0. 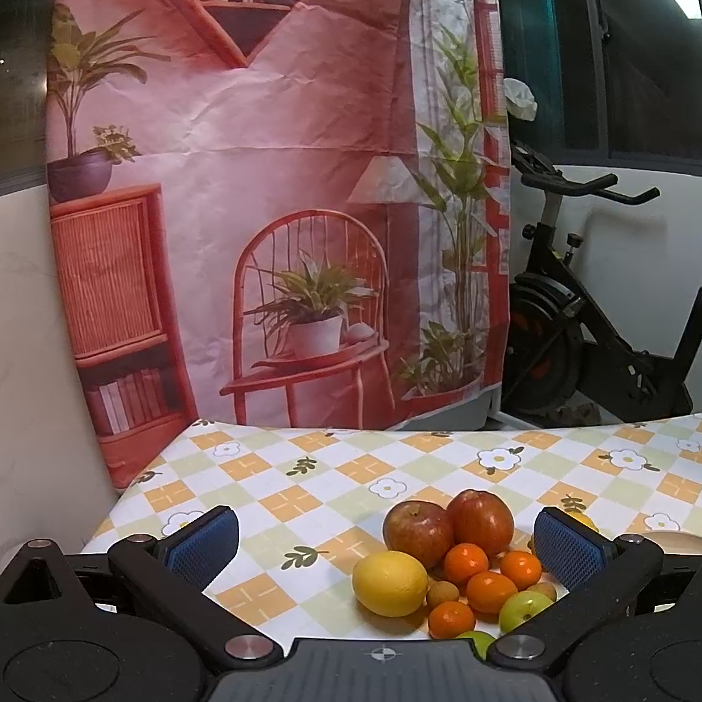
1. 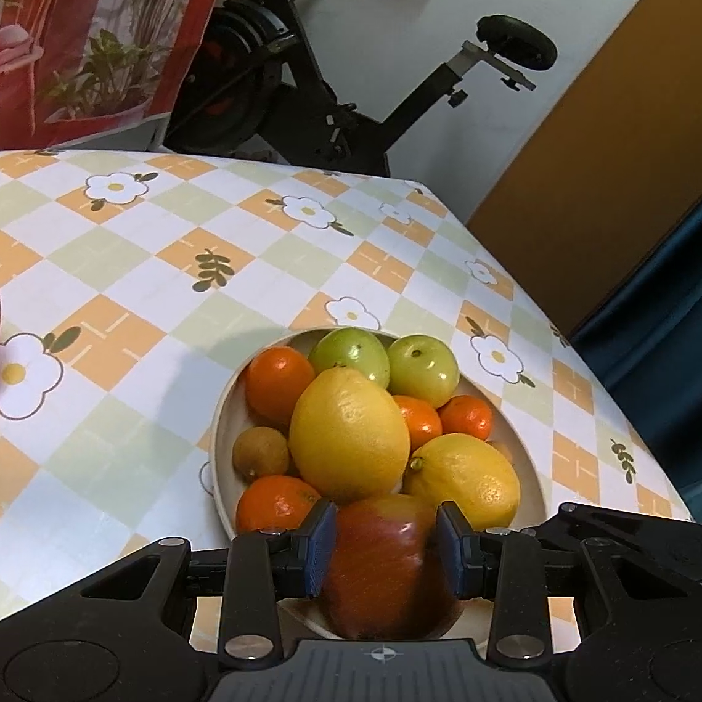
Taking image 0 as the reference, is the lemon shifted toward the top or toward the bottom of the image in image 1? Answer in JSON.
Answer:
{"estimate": "toward the top"}
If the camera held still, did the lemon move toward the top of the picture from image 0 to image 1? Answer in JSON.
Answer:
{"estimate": "yes"}
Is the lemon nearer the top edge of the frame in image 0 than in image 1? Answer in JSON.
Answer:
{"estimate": "no"}
